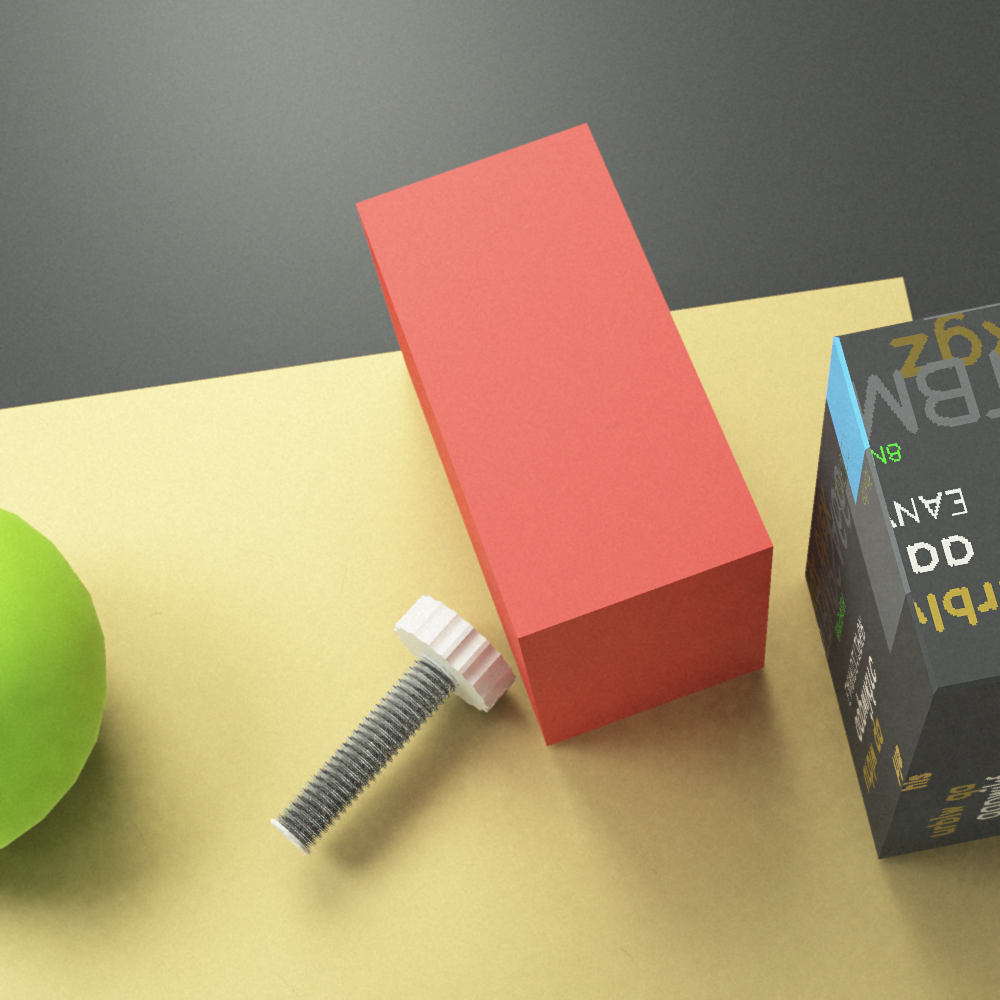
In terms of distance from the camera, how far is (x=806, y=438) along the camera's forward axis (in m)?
0.48

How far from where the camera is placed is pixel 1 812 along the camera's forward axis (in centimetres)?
41.1

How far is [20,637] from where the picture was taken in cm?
40.6

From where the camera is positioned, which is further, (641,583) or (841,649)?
(841,649)

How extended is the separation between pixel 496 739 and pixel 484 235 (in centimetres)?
11.7

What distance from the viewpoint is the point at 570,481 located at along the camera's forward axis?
15.61 inches

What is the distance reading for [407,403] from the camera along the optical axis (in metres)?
0.49

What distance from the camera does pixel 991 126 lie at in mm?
508

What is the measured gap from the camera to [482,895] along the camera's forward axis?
1.444 ft

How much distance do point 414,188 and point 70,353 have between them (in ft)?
0.41

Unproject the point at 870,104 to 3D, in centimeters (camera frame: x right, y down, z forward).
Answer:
(9.7, -10.3, 51.4)

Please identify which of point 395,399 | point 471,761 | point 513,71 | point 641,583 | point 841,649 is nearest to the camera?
point 641,583

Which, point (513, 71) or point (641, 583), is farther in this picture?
point (513, 71)

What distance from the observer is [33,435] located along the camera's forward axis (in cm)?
49.8

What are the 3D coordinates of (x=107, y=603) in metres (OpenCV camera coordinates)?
(-0.095, 0.025, 0.478)

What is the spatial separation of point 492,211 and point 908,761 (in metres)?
0.15

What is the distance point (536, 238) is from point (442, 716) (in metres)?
0.12
